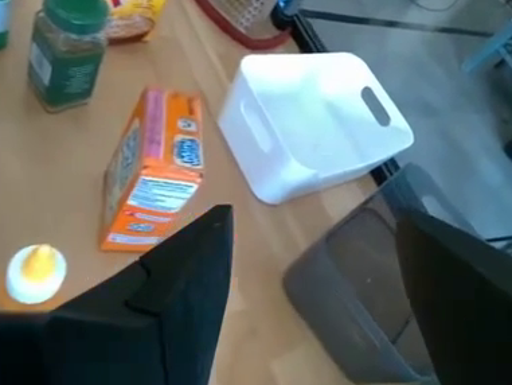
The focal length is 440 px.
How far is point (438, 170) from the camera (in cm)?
215.8
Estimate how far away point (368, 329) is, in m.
0.335
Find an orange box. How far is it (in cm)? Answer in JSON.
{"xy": [153, 167], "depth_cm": 26.3}
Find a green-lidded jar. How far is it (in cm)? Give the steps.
Location: (67, 39)
Edge pixels: (32, 43), (104, 51)
Size in the image = sqrt((104 - 32)^2 + (51 - 43)^2) = 72 px
True size ≈ 5.5 cm
Distance from the camera = focal length * true size / size in the image = 440 * 5.5 / 72 = 33.6 cm
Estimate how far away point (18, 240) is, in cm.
31.4
